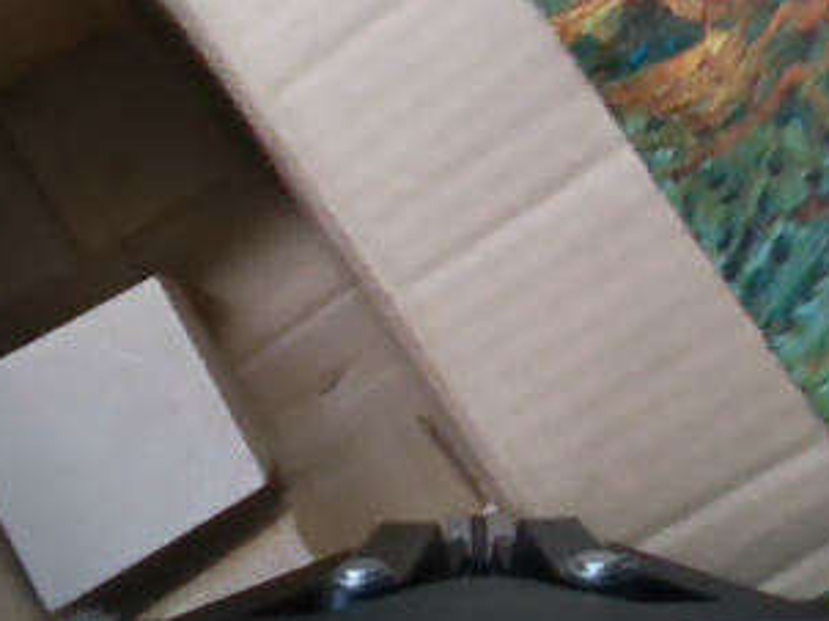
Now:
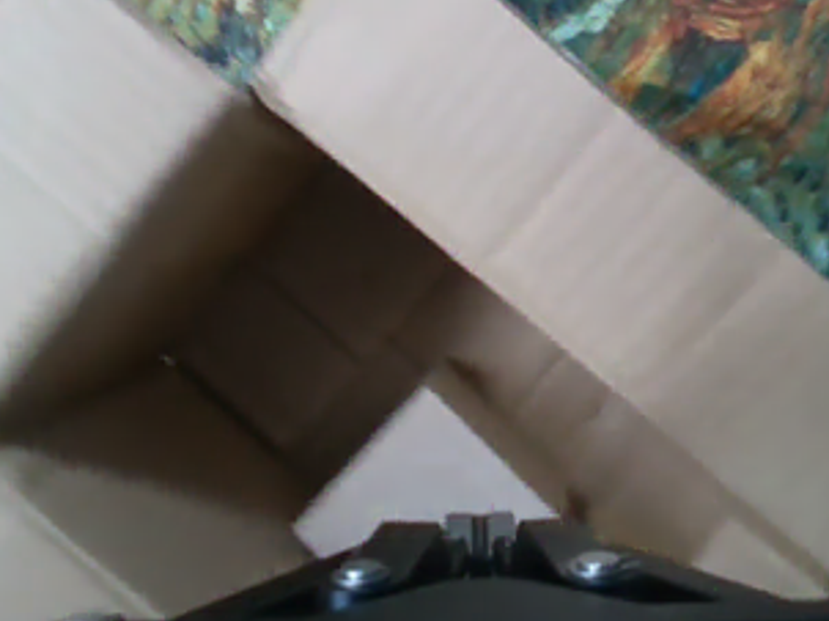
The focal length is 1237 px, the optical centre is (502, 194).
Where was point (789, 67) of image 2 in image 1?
[740, 66]
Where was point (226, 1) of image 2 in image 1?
out of view
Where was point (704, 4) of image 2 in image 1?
out of view
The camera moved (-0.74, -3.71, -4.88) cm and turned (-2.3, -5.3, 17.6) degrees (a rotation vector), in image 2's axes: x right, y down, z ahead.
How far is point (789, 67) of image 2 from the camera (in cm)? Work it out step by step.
Match in image 1: (740, 66)
Lens distortion: small
Corrected for the turn = (740, 66) rotated by (2.3, 5.3, -17.6) degrees = (802, -73)
Disparity in y = -73 - 67 = -140 px
Pixels from centre = -73 - 194 = -267 px
Depth = (focal length * move down - pixels from centre * move ahead) / disparity = (1237 * (-3.71) - (-267) * (-4.88)) / (-140) = (-4589.27 - 1302.96) / (-140) = -5892.23 / (-140) = 42.1 cm
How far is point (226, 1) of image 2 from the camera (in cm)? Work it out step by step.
Match in image 1: out of view, so can't triangulate
Depth by eye ~ 42.9 cm
